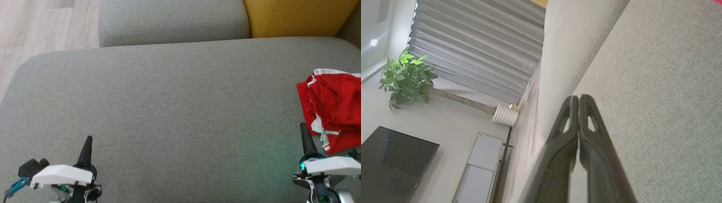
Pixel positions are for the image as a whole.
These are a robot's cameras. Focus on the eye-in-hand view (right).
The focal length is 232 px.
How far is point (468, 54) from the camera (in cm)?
404.2
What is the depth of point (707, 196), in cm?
15.8
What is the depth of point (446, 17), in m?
3.707
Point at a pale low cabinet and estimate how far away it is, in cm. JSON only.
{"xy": [472, 178], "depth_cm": 251.1}
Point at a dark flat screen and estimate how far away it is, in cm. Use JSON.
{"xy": [369, 178], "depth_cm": 226.6}
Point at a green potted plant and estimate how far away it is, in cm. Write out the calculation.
Location: (407, 79)
Endpoints: (396, 59), (419, 101)
Apparent span = sqrt((419 - 396)^2 + (101 - 59)^2) = 48 px
Actual span: about 66.6 cm
Depth = focal length * actual span / apparent span = 232 * 66.6 / 48 = 321.9 cm
